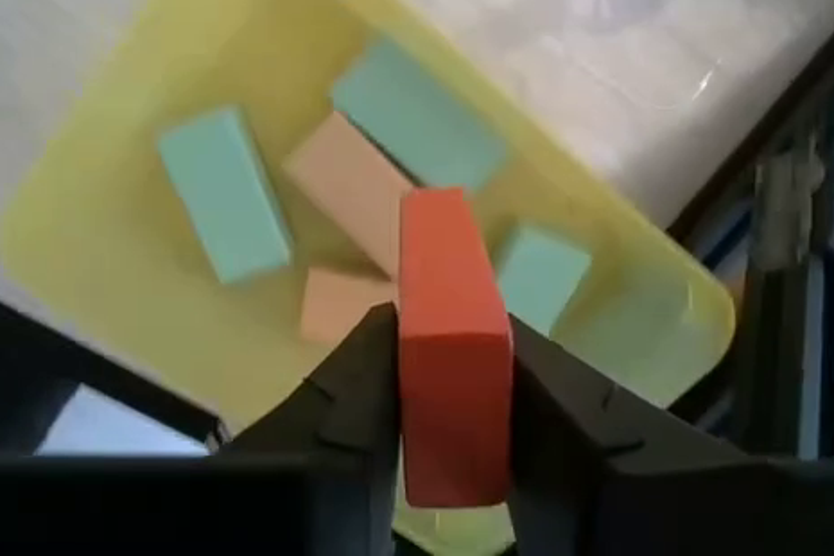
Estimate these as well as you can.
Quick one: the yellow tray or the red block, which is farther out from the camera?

yellow tray

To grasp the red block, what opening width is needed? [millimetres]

14

